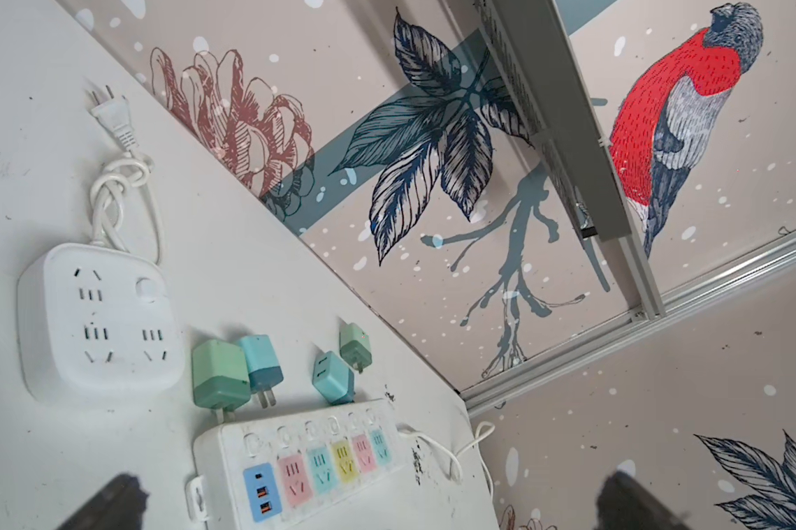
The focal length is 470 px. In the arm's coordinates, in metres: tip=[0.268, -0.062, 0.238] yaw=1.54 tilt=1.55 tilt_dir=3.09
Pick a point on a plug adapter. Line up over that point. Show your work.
Plug adapter: at (98, 330)
Where the gripper would land: below the image
Gap right in the image ≈ -0.007 m
Gap up in the image ≈ 0.174 m
Image right, in the arm's axes = (cos(yaw), sin(yaw)) = (cos(1.54), sin(1.54)) = (0.031, 1.000)
Image up, in the arm's axes = (-sin(yaw), cos(yaw)) = (-1.000, 0.031)
Move = gap right · image right + gap up · image up = -0.007 · (0.031, 1.000) + 0.174 · (-1.000, 0.031) = (-0.174, -0.002) m
Goal = tip + move = (0.268, -0.062) + (-0.174, -0.002) = (0.094, -0.064) m
Length of the move = √((-0.174)² + (-0.002)²) = 0.174 m
Already lined up (within 0.02 m)? 0.174 ≥ 0.02, so no
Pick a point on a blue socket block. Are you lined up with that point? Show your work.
Blue socket block: at (261, 482)
Where the gripper would land: below the image
Gap right in the image ≈ 0.150 m
Gap up in the image ≈ 0.167 m
Image right, in the arm's axes = (cos(yaw), sin(yaw)) = (cos(1.54), sin(1.54)) = (0.031, 1.000)
Image up, in the arm's axes = (-sin(yaw), cos(yaw)) = (-1.000, 0.031)
Move = gap right · image right + gap up · image up = 0.150 · (0.031, 1.000) + 0.167 · (-1.000, 0.031) = (-0.162, 0.155) m
Goal = tip + move = (0.268, -0.062) + (-0.162, 0.155) = (0.106, 0.093) m
Length of the move = √((-0.162)² + 0.155²) = 0.224 m
Lined up (within 0.02 m)? 0.224 ≥ 0.02, so no
